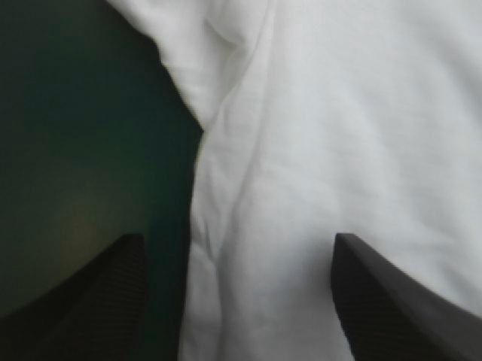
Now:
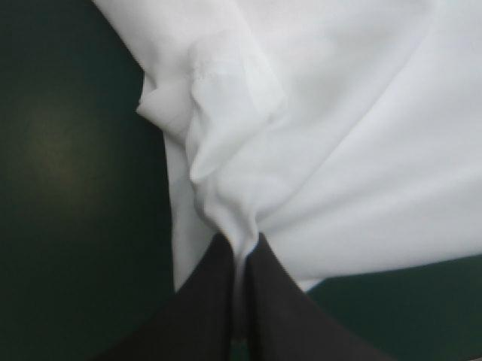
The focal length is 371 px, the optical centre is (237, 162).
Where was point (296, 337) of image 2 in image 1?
on the gripper
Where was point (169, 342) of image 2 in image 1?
on the gripper
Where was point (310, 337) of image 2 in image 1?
on the gripper
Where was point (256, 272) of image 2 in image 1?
on the gripper
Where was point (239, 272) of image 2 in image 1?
on the gripper
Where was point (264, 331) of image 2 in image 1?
on the gripper
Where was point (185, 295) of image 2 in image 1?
on the gripper
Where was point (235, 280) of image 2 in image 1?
on the gripper
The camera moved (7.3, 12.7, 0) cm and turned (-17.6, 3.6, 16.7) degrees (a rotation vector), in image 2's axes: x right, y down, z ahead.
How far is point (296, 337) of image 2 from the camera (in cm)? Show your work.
In image 1: it moves with the camera, so can't triangulate
Depth: about 6.5 cm
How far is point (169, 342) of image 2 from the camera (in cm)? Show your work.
In image 1: it moves with the camera, so can't triangulate
Depth: about 6.3 cm
